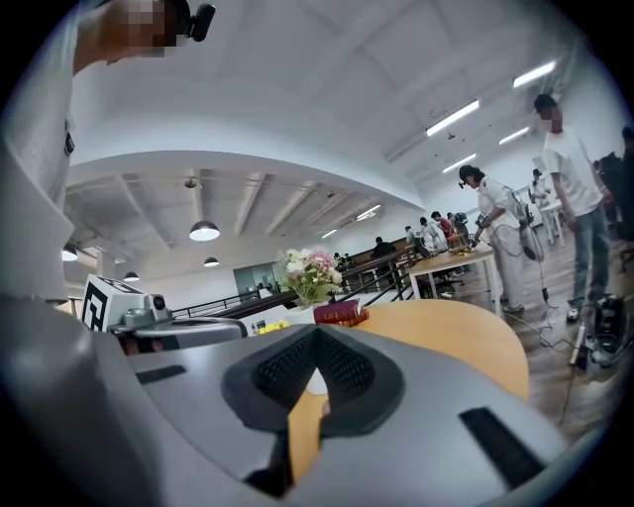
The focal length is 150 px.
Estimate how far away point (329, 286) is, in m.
0.357
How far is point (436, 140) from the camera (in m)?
2.760
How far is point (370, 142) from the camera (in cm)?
289.9
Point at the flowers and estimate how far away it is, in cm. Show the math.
Location: (309, 269)
Edges: (285, 278), (341, 278)
Size in the image = 341 − 285 = 56 px
Actual size ≈ 13.6 cm
Distance from the camera = focal length × actual size ÷ size in the image = 150 × 13.6 ÷ 56 = 36.4 cm
